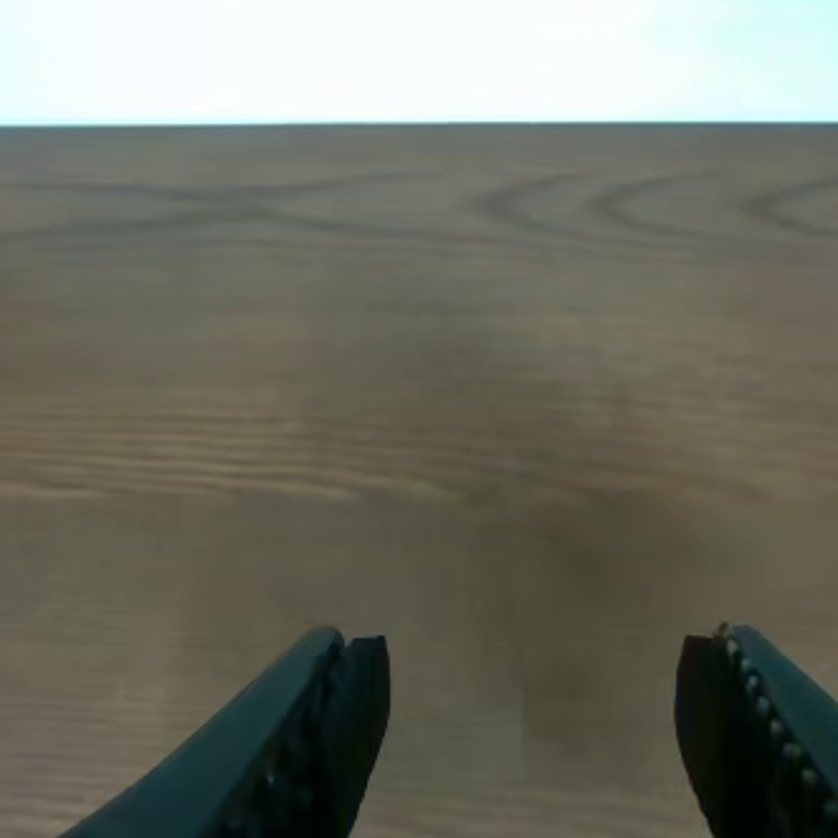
Centering the tool tip on the wooden side board near (525,396) calls for a sideways translation of 0.3 in left.
Measured from the camera, the wooden side board near (525,396) is 20.9 in away.
